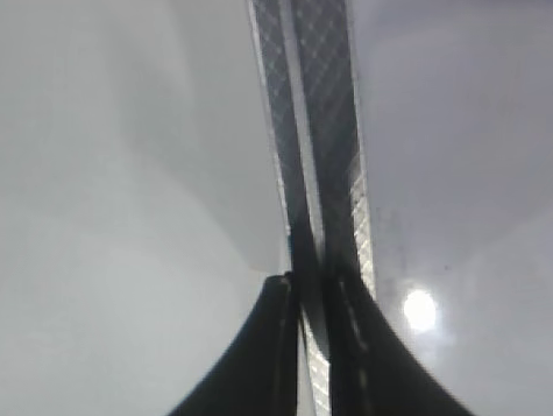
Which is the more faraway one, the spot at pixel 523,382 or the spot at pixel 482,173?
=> spot at pixel 523,382
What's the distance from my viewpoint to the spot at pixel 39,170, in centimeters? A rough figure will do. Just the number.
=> 14
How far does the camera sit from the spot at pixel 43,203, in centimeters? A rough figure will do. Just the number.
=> 15
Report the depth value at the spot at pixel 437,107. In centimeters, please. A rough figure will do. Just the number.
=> 13
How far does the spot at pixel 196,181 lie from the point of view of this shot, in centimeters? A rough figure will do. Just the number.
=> 15
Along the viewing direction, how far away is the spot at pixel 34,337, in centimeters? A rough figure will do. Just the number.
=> 17
